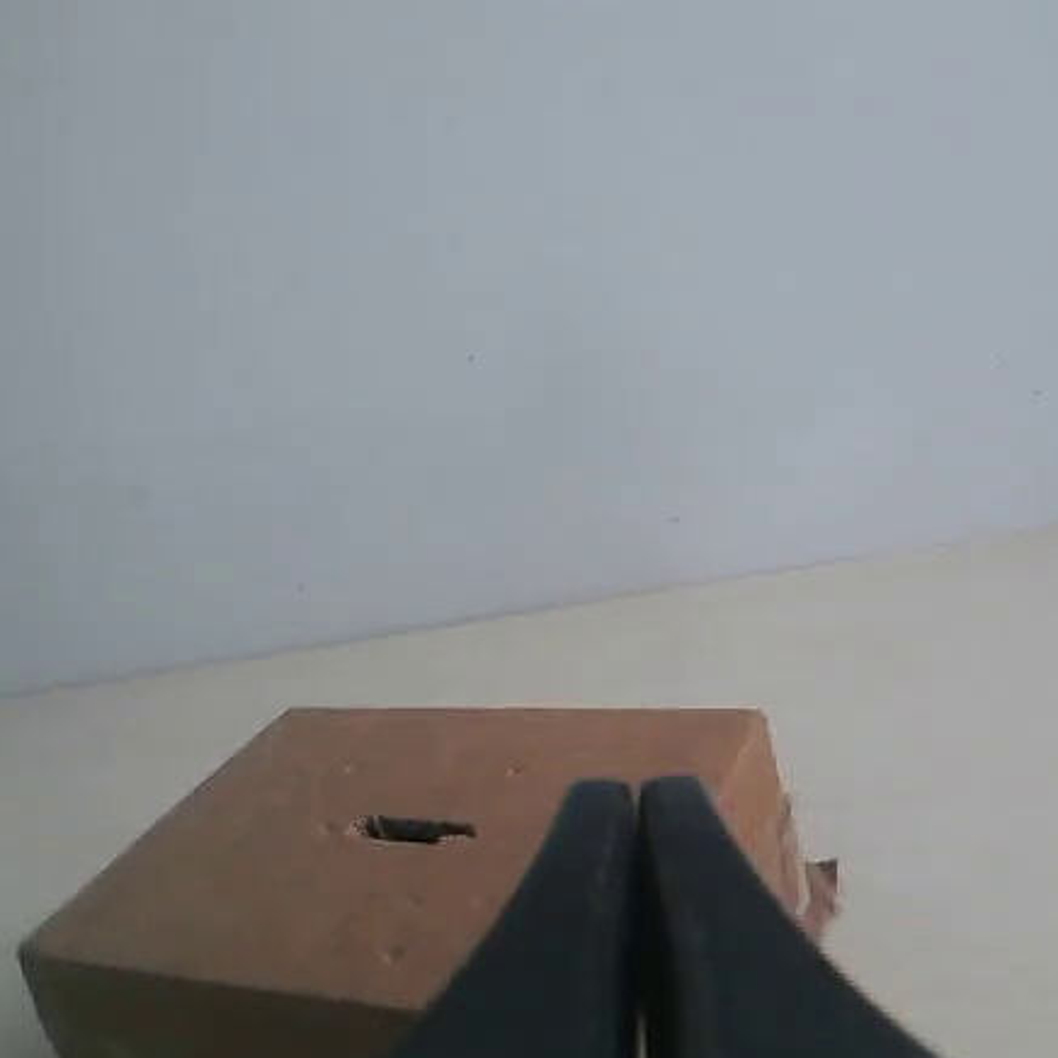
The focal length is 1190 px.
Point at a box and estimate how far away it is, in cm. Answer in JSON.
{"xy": [268, 940], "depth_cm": 32.8}
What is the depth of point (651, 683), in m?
0.622
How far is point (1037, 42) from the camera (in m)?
0.576
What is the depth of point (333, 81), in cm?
62.2
